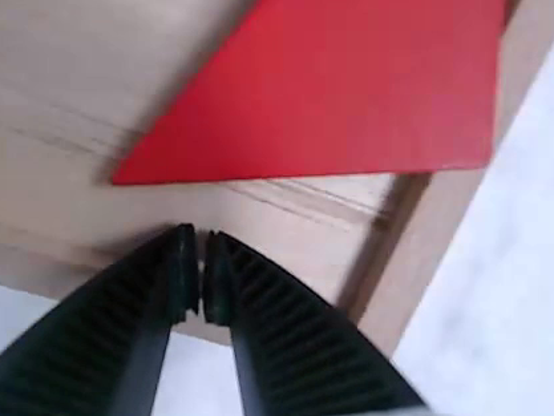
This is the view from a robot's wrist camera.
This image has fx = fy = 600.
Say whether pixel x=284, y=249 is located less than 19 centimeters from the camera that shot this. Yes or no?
yes

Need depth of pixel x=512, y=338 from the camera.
It's roughly 14.0 centimeters from the lens.

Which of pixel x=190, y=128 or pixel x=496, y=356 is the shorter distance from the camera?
Pixel x=190, y=128, by the look of it.

